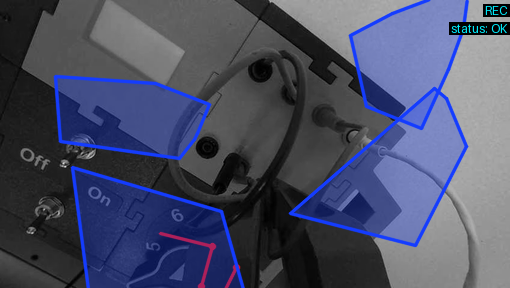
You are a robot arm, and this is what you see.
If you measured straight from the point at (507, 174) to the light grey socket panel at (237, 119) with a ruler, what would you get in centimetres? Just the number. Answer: 27.9
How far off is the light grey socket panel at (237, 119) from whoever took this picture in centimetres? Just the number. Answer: 14.8
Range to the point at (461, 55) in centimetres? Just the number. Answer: 21.4
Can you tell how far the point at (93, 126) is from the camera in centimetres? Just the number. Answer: 15.1
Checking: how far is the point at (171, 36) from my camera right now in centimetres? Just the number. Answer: 13.5
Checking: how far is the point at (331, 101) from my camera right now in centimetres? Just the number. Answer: 14.3
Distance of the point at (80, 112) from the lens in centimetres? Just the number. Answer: 14.9
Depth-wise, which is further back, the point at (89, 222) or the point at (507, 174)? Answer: point at (507, 174)
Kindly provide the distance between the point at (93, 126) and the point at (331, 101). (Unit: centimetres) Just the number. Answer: 14.0
